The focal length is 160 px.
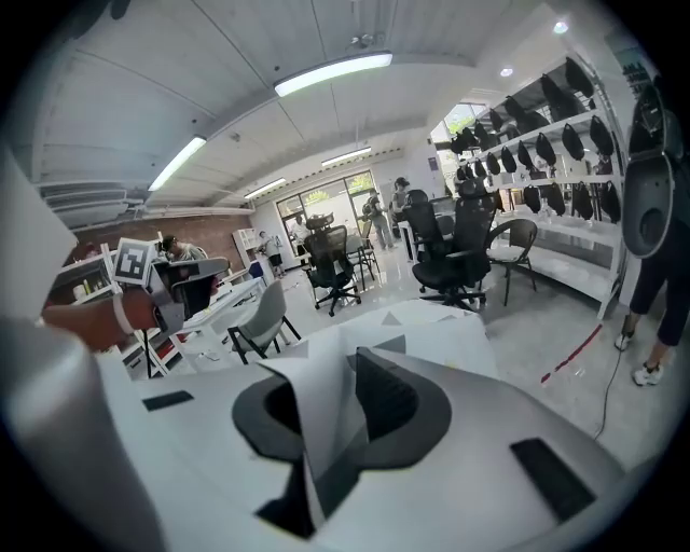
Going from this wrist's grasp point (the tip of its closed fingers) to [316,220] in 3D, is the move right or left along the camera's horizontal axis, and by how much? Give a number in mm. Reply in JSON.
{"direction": "left", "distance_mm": 283}

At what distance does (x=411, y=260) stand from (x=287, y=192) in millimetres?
3988

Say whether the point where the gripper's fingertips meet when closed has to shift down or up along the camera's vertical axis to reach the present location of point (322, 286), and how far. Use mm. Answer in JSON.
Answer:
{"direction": "down", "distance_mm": 139}

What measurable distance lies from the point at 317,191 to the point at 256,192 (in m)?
1.741

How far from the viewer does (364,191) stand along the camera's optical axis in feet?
14.508

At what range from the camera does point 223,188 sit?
3.143 m

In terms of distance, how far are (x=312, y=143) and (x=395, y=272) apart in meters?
3.033

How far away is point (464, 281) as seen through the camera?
1008 mm

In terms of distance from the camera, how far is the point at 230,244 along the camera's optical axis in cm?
408.6

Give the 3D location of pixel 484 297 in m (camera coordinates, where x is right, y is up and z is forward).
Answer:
(1.278, -0.247, 1.201)

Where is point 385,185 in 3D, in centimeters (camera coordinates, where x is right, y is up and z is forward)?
(120.5, 245.5, 437.0)

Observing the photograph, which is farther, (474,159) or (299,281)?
(299,281)

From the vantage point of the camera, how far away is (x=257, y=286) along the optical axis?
1378mm

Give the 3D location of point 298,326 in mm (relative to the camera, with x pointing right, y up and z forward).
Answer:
(-577, -705, 1935)

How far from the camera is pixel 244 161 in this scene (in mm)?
2497

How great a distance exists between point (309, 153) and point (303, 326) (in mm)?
3343

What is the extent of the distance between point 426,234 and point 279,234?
14.404 ft

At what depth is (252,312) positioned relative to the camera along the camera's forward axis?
3.994ft

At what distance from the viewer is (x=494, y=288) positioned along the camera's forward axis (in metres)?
1.347

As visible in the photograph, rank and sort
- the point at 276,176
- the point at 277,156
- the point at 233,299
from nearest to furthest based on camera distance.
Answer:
the point at 233,299 → the point at 277,156 → the point at 276,176

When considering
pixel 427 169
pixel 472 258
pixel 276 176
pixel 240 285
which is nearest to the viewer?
pixel 472 258

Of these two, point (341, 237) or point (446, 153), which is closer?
point (341, 237)

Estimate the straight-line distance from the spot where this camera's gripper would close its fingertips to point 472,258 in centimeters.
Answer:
120.1

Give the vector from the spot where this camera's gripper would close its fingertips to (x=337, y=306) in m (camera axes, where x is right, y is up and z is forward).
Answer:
(-0.075, -0.432, 2.000)

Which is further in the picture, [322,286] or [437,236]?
[322,286]

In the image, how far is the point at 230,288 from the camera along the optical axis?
1202mm

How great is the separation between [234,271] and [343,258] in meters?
3.742
